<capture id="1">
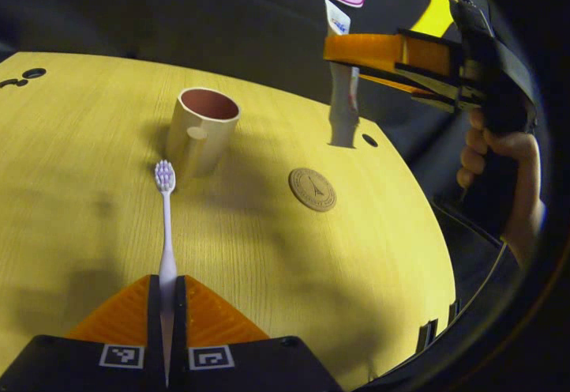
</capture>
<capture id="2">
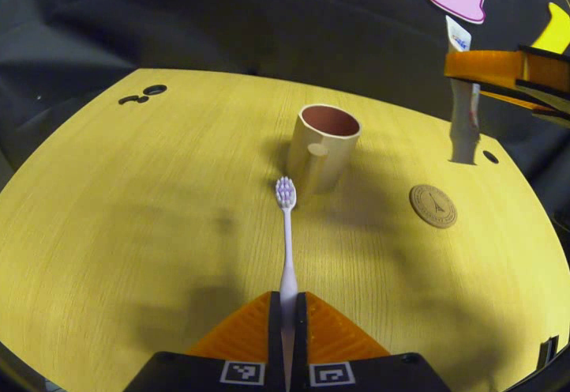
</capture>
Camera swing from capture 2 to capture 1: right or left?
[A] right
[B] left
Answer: A
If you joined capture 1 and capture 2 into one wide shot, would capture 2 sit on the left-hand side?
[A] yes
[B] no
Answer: A
